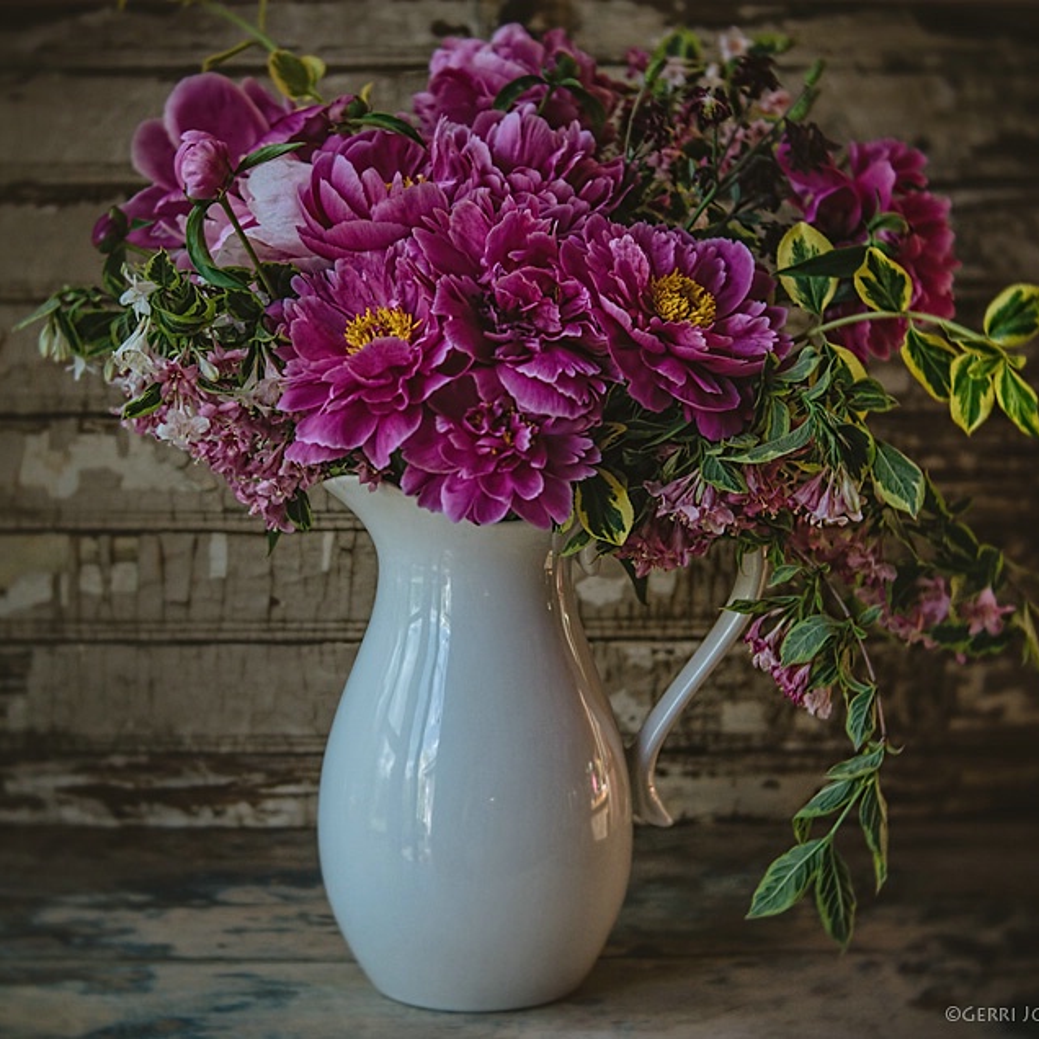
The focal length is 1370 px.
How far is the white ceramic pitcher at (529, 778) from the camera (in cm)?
78.9
